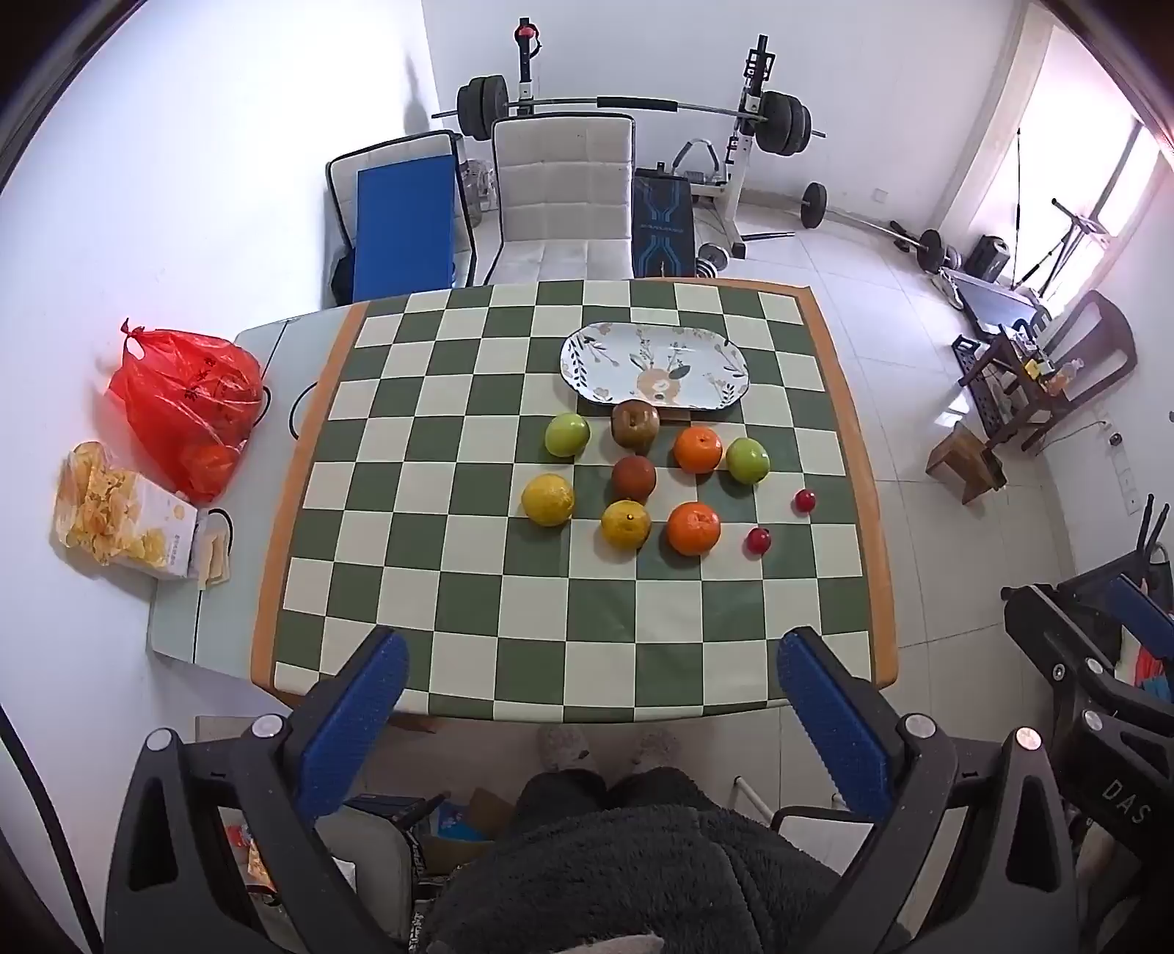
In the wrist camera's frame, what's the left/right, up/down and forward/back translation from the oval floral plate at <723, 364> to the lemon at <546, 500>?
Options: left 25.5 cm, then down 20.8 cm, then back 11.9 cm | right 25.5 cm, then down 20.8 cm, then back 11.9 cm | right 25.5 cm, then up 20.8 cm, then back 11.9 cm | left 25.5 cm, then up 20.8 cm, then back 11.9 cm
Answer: left 25.5 cm, then down 20.8 cm, then back 11.9 cm
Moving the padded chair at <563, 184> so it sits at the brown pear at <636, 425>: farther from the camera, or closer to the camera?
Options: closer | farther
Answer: closer
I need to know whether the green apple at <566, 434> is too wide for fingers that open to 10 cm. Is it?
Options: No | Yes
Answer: No
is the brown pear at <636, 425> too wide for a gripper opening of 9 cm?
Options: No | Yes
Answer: No
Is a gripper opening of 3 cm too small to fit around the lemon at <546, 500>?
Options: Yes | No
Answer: Yes
